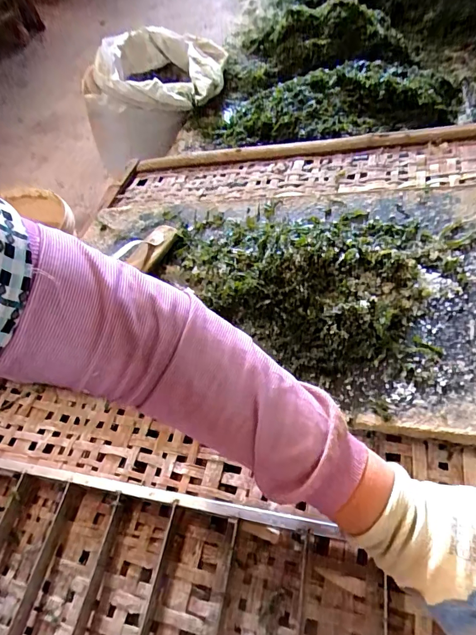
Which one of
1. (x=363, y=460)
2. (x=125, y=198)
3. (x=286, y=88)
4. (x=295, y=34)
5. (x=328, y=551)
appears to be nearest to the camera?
(x=363, y=460)

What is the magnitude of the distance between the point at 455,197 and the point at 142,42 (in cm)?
106.3

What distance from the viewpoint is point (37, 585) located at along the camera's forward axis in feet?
1.30

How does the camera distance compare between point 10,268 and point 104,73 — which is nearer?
point 10,268

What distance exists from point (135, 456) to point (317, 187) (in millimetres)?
486

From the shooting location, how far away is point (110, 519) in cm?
41.7

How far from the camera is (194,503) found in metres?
0.38

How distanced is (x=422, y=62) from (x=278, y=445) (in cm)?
133.7

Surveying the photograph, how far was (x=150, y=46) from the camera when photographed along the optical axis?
116.3cm

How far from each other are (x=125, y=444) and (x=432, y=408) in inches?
12.98

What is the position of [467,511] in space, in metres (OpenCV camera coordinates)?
(0.161, 0.136, 0.285)

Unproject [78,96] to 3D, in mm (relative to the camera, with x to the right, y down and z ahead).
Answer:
(-865, -1195, 2194)

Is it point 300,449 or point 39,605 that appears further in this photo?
point 39,605

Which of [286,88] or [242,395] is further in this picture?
[286,88]

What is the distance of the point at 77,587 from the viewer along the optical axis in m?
0.39

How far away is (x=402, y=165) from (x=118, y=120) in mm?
760

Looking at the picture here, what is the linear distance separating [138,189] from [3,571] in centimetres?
65.6

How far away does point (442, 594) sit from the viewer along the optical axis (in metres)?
0.26

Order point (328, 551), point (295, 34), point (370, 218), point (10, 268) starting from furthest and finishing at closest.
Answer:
point (295, 34) > point (370, 218) > point (328, 551) > point (10, 268)

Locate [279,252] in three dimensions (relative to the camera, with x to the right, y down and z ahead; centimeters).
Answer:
(4.9, -7.7, 48.0)

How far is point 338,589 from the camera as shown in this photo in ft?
1.09

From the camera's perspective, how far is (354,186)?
24.42 inches

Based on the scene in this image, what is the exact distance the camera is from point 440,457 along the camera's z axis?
14.73 inches
